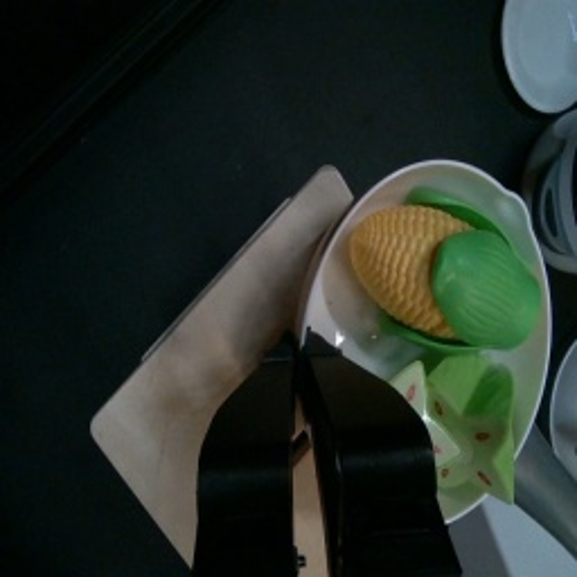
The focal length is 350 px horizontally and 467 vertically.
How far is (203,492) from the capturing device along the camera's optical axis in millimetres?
69

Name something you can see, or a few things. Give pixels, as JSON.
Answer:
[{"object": "yellow corn cob", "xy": [402, 262]}, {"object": "wooden board", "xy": [215, 361]}, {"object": "pan", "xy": [352, 312]}]

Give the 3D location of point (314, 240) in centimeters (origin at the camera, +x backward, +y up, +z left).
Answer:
(-16.0, 1.7, -1.1)

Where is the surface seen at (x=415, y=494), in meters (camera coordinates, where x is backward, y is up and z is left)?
(-0.071, -0.031, -0.026)

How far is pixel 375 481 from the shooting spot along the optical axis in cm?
7.1

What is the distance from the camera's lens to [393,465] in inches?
2.79

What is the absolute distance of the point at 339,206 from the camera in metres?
0.16

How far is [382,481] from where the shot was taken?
7.1cm

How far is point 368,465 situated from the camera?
0.07 meters

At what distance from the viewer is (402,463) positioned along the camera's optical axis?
7.1cm

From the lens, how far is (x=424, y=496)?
7.1cm
